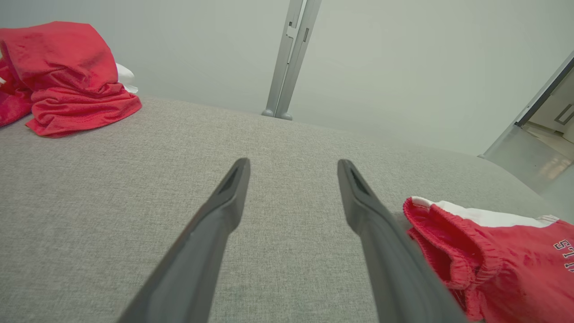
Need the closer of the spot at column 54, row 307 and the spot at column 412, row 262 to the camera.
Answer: That's the spot at column 412, row 262.
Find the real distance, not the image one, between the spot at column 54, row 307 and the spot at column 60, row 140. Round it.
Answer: Around 7 inches, point to point.
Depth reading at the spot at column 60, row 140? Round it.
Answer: 9 inches or so.
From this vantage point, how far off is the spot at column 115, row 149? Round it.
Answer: Close to 9 inches.
